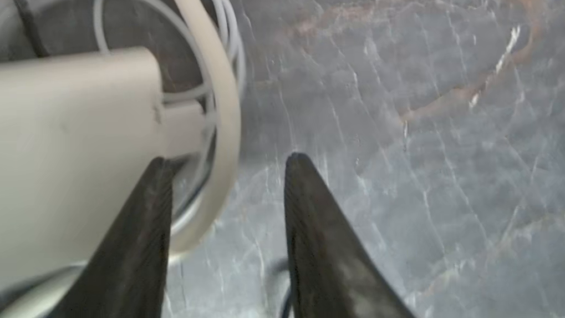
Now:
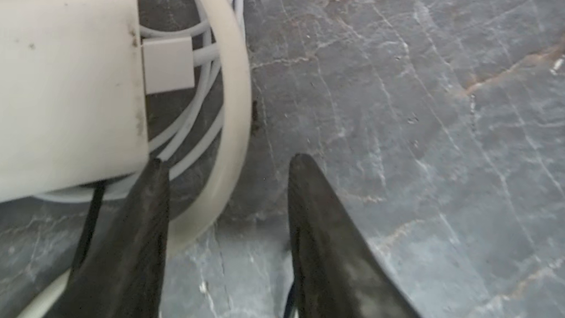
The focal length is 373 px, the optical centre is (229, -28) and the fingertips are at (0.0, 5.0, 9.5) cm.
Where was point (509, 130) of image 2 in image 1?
[433, 152]
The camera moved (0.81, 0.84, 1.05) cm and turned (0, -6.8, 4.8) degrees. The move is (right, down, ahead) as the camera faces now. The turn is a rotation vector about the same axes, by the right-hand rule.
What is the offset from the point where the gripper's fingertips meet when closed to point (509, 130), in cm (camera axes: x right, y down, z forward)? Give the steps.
Match in image 1: (433, 152)
Lens distortion: small, but non-square pixels can throw off triangulation
Estimated depth ≈ 10.9 cm
Right of the camera ≈ 8.2 cm
Down from the camera ≈ 4.3 cm
From the fingertips = (right, down, depth) − fingertips = (8.2, 4.3, 10.9) − (0.0, 5.0, 9.5) = (8.2, -0.7, 1.4) cm
If I closed now, would that point be between the fingertips? no
